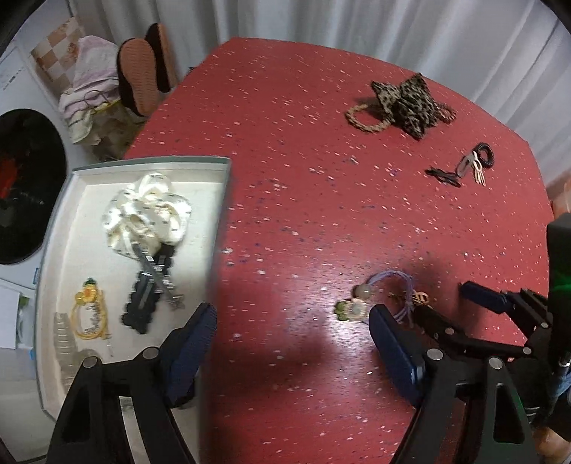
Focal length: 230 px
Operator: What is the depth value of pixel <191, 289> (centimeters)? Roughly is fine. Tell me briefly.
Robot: Close to 17 centimetres.
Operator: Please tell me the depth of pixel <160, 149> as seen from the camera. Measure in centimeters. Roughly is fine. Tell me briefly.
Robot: It's 23 centimetres away.
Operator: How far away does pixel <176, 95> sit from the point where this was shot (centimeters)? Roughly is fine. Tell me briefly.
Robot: Somewhere near 27 centimetres.
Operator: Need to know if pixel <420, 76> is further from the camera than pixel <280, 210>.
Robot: yes
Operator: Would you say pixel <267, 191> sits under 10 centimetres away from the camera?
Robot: no
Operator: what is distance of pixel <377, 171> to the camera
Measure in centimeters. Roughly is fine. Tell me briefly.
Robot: Close to 23 centimetres.
